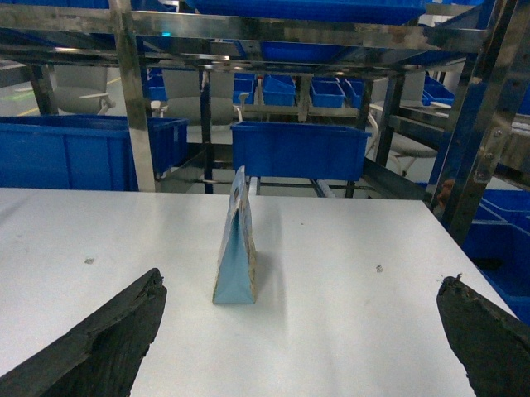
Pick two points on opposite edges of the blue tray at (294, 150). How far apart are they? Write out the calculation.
Real size ≈ 42.5 cm
Edge pixels: (232, 147), (363, 154)
Size in pixels = √((363 - 232)² + (154 - 147)²) = 131 px
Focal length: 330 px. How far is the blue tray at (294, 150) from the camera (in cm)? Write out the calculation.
Depth = focal length · real size / size in pixels = 330 · 42.5 / 131 = 107.1 cm
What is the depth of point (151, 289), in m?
0.088
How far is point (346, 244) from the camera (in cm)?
58.8
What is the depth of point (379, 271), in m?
0.522
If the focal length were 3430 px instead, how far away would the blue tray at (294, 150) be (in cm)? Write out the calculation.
Depth = focal length · real size / size in pixels = 3430 · 42.5 / 131 = 1112.8 cm
